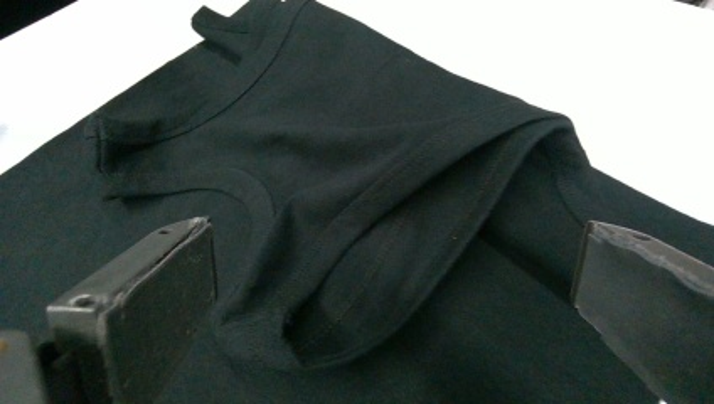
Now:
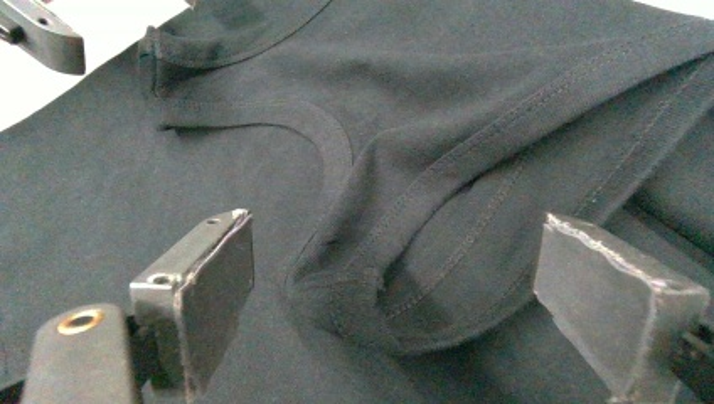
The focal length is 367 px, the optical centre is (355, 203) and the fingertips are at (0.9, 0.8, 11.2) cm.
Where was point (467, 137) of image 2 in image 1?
[359, 194]
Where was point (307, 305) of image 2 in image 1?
[231, 342]
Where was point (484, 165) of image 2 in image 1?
[376, 215]
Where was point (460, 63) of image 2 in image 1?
[353, 135]
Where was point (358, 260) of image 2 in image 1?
[276, 301]
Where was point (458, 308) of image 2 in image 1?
[358, 333]
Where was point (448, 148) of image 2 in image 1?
[347, 204]
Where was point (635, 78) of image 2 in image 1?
[469, 146]
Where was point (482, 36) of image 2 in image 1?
[372, 111]
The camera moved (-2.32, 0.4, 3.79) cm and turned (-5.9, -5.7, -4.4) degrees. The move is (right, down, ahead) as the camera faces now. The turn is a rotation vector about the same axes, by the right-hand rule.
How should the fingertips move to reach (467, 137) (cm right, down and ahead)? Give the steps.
Match in image 1: (359, 194)
Lens distortion: small
With the camera's turn undone = (359, 194) rotated by (5.9, 5.7, 4.4) degrees = (398, 158)
Parallax in x = 398 − 467 = -69 px
Pixels from centre = 398 − 355 = 43 px
Depth = (focal length × move right − pixels from centre × move ahead) / parallax = (367 × (-2.32) − 43 × 3.79) / (-69) = (-851.44 − 162.97) / (-69) = -1014.41 / (-69) = 14.7 cm
Right of the camera = (x − centre x) × depth / focal length = (467 − 355) × 14.7 / 367 = 4.5 cm
Down from the camera = (y − centre y) × depth / focal length = (137 − 203) × 14.7 / 367 = -2.6 cm
Offset = (right, down, depth) − fingertips = (4.5, -2.6, 14.7) − (0.9, 0.8, 11.2) = (3.6, -3.4, 3.5) cm
Is that point where the fingertips would close? no
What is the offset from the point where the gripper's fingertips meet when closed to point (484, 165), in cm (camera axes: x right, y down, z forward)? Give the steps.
Match in image 1: (376, 215)
Lens distortion: small
With the camera's turn undone = (376, 215) rotated by (5.9, 5.7, 4.4) degrees = (413, 180)
Parallax in x = 413 − 484 = -71 px
Pixels from centre = 413 − 355 = 58 px
Depth = (focal length × move right − pixels from centre × move ahead) / parallax = (367 × (-2.32) − 58 × 3.79) / (-71) = (-851.44 − 219.82) / (-71) = -1071.26 / (-71) = 15.1 cm
Right of the camera = (x − centre x) × depth / focal length = (484 − 355) × 15.1 / 367 = 5.3 cm
Down from the camera = (y − centre y) × depth / focal length = (165 − 203) × 15.1 / 367 = -1.6 cm
Offset = (right, down, depth) − fingertips = (5.3, -1.6, 15.1) − (0.9, 0.8, 11.2) = (4.4, -2.4, 3.9) cm
Is that point where the fingertips would close? no
